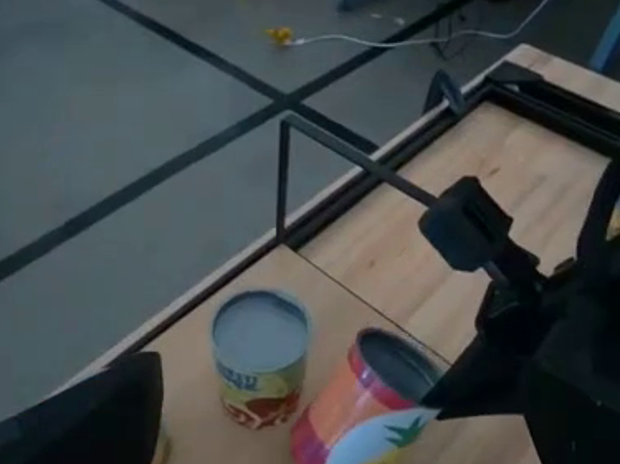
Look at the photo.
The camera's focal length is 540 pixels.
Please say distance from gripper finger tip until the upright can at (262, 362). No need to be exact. About 23 centimetres
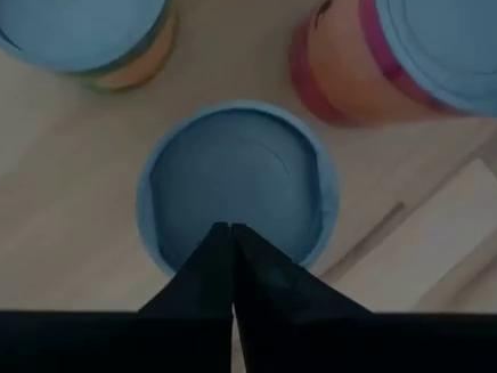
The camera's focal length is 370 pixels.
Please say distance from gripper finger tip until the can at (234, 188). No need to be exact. About 2 centimetres
